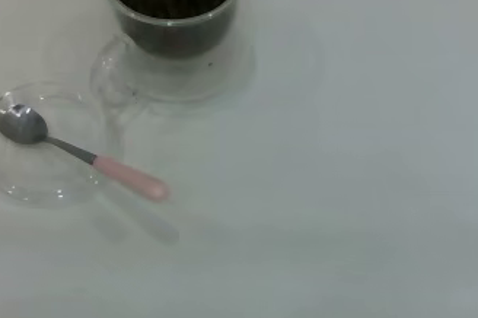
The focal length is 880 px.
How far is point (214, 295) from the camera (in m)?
0.507
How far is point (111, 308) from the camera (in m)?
0.501
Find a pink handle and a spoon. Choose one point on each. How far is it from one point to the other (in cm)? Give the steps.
Pink handle: pixel (153, 190), depth ≈ 53.6 cm
Spoon: pixel (21, 124), depth ≈ 55.3 cm
Difference in the image plane ≈ 9.4 cm
Depth difference = 55.3 - 53.6 = 1.7 cm
Straight-line distance = √(difference in the image plane² + depth difference²) = √(9.4² + 1.7²) = 9.6 cm
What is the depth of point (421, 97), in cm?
58.3
